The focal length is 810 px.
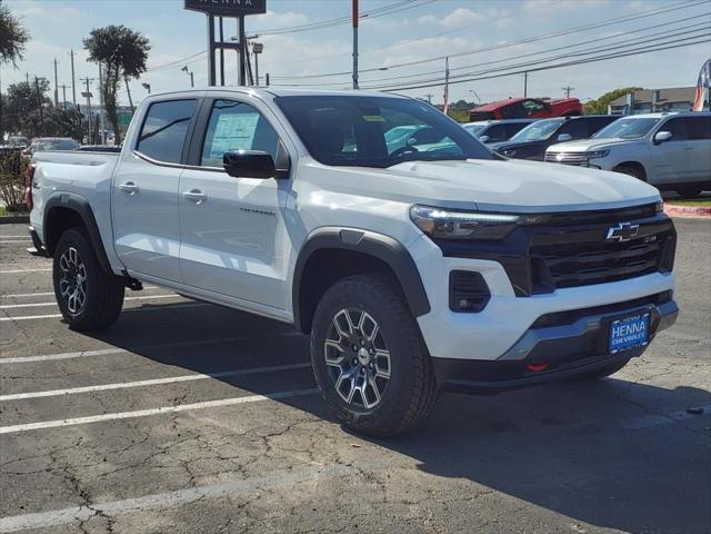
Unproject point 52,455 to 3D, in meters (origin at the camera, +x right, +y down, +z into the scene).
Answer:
(-1.57, 0.98, 4.20)

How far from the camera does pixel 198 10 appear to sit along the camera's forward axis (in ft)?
67.5

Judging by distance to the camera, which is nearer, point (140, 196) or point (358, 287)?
point (358, 287)

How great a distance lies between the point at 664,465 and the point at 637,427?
1.75 feet

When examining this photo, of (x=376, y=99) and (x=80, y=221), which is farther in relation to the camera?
(x=80, y=221)

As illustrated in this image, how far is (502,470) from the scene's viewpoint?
4.06 metres

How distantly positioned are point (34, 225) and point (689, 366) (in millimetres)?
5539

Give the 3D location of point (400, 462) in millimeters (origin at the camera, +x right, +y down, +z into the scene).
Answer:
(229, 994, 4129)

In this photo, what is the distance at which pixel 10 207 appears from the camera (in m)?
16.3

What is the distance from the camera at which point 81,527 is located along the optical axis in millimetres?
3426

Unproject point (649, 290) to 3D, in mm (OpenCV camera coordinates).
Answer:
(1567, 127, 4316)

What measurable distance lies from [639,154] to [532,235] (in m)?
13.1

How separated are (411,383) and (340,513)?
2.55 ft

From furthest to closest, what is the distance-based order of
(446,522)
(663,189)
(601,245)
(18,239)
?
(663,189)
(18,239)
(601,245)
(446,522)

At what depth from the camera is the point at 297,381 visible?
554 centimetres

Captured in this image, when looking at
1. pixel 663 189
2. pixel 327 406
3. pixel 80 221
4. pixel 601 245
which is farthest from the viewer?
pixel 663 189

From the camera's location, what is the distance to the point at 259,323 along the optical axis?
725cm

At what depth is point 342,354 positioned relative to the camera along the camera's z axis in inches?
176

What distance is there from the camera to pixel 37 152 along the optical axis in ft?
25.1

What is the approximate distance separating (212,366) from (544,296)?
2.86 meters

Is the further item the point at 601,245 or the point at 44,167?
the point at 44,167

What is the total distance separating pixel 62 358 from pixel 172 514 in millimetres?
2871

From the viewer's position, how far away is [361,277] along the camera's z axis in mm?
4332
